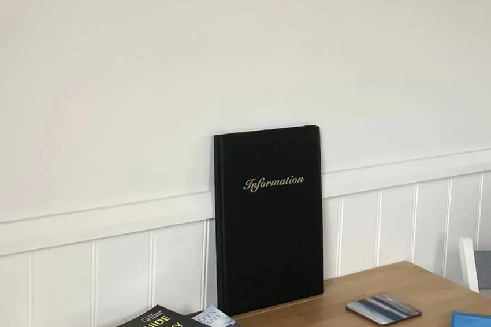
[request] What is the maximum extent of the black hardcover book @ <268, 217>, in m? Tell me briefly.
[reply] Estimated 0.29m.
